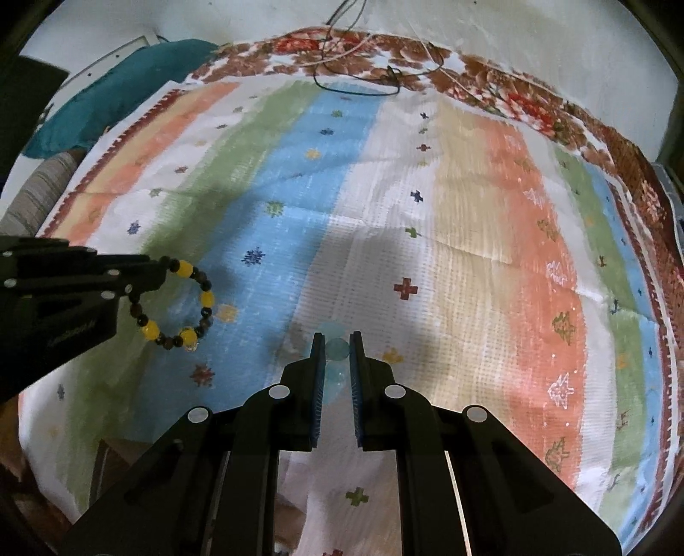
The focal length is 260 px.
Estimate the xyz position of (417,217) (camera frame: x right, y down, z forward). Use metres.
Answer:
(0.077, -0.063, 0.257)

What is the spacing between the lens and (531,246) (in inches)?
9.78

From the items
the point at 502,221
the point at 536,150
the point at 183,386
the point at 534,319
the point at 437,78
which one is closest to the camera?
the point at 183,386

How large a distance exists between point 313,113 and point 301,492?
486 mm

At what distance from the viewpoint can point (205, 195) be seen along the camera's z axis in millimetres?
278

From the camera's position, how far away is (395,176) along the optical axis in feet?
0.94

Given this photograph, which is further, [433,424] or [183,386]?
[183,386]

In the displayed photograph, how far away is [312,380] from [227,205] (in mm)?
249

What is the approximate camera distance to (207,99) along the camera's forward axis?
0.43 meters

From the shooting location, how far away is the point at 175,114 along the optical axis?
1.350 ft

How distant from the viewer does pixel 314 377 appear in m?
0.09

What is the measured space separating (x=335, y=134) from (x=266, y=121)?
0.416 feet

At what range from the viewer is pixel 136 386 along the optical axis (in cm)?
16.5

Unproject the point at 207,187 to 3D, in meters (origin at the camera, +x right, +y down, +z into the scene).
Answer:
(-0.167, -0.115, 0.285)

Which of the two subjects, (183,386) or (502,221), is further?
(502,221)

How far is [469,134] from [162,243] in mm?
480

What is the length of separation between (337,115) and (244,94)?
0.24 meters

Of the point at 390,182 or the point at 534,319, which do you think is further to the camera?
the point at 390,182

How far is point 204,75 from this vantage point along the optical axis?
1.697 feet

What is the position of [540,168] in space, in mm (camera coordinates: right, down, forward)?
(356, -199, 340)

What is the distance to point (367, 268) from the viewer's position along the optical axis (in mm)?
228

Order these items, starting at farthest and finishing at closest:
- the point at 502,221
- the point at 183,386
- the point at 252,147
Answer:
the point at 252,147 → the point at 502,221 → the point at 183,386

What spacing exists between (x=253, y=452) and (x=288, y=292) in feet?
0.56
